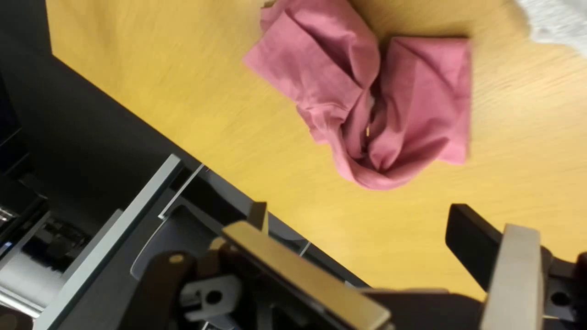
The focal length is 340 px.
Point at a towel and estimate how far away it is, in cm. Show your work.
Location: (384, 108)
Edge pixels: (244, 57), (468, 130)
Span in pixels = sqrt((468 - 244)^2 + (130 - 57)^2) = 236 px
Real span ≈ 25.4 cm
Depth = focal length * real span / span in pixels = 340 * 25.4 / 236 = 36.6 cm
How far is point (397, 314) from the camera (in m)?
0.082
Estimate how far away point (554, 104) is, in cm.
29.7
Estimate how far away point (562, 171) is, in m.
0.353
